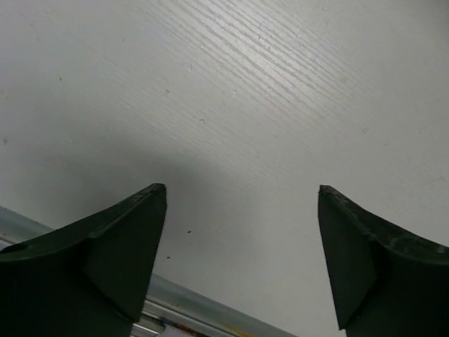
The sideways correction needed to align the end effector with the metal rail at (201, 308) is 1.6 inches left.
In camera coordinates, the metal rail at (201, 308) has a depth of 11.4 inches.
